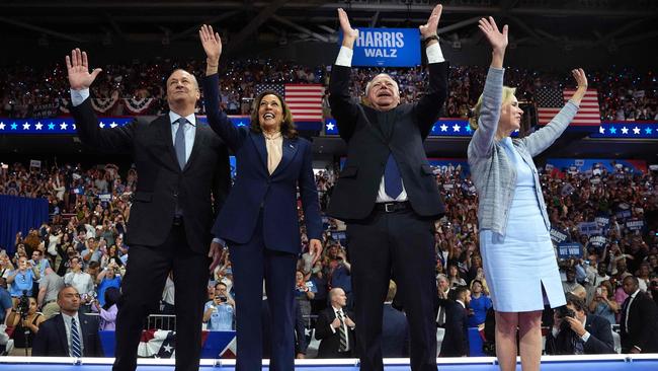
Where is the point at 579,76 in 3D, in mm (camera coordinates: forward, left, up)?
(3719, -1460, 634)

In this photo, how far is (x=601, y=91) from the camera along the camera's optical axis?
854 inches

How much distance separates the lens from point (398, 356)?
5.88 m

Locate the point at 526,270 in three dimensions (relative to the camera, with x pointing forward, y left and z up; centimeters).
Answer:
(301, -93, -40)

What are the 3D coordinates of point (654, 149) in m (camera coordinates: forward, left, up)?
(21.55, -10.99, 1.21)

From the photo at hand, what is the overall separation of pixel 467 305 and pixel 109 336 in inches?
172

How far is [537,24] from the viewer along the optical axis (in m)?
23.7

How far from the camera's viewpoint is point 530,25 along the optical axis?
23.5 meters

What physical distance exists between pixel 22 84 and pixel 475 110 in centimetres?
2004

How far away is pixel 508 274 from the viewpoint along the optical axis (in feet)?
9.89

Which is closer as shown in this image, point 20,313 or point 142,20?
point 20,313

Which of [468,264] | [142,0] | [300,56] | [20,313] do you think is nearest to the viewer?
[20,313]

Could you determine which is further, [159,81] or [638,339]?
[159,81]

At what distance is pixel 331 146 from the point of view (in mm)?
20312

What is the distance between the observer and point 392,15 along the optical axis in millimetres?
21938

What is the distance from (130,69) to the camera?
21.7 metres

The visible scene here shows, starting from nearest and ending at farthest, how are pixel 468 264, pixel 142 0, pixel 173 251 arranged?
1. pixel 173 251
2. pixel 468 264
3. pixel 142 0

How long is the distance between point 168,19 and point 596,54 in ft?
52.4

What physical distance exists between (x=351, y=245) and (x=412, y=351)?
550mm

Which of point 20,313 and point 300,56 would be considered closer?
point 20,313

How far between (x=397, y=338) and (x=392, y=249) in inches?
129

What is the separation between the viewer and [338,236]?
1267cm

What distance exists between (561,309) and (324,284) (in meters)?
3.86
